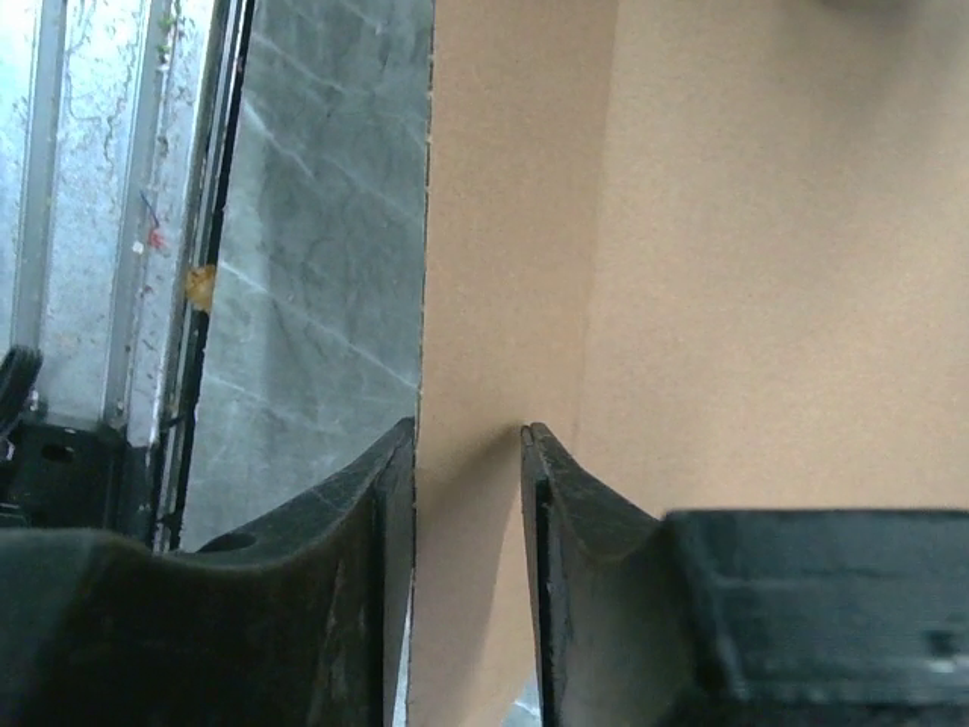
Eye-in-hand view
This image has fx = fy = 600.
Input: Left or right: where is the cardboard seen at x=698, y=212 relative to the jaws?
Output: right
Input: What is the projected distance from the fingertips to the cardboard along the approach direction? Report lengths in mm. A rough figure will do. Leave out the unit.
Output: 53
